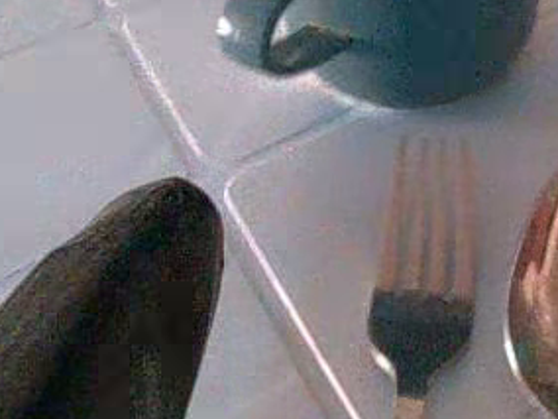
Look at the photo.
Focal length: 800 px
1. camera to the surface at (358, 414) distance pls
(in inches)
6.0
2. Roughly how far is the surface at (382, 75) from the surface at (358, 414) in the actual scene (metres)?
0.084
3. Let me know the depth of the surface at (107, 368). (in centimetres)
7.3
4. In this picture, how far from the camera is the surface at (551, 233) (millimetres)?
153
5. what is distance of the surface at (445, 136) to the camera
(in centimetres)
20.7
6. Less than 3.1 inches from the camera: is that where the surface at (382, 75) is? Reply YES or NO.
NO.
